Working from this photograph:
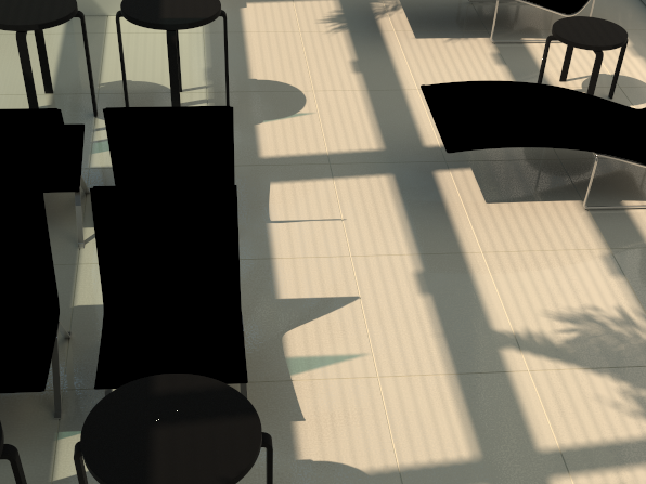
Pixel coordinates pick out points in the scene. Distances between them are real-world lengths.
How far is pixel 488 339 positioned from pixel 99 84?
158 inches

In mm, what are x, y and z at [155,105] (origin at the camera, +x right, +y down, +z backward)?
(-1255, -984, -7528)

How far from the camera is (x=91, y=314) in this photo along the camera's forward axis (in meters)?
5.35

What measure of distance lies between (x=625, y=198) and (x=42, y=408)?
4.12m

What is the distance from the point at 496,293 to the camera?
5.68 metres

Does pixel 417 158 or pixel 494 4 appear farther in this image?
pixel 494 4

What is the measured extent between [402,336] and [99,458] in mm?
2322

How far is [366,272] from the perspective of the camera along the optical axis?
581 centimetres

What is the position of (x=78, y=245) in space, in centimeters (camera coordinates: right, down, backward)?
(-149, 2, -591)

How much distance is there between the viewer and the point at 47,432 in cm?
454

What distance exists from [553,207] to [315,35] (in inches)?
122

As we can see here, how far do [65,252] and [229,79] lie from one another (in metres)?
2.60

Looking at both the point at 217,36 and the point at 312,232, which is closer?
the point at 312,232

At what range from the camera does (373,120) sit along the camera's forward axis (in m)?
7.46

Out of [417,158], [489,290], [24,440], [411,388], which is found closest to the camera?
[24,440]

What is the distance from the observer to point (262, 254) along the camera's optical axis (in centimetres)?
592

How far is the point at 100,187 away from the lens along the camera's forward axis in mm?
4760

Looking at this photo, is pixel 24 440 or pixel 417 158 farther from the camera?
pixel 417 158

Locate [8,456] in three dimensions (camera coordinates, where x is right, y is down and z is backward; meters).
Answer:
(-1.18, 0.78, -3.43)

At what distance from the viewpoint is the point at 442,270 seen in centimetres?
586

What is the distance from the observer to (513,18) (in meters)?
9.22

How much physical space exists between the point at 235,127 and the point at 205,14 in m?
0.79

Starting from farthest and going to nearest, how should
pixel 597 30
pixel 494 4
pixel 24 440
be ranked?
pixel 494 4
pixel 597 30
pixel 24 440
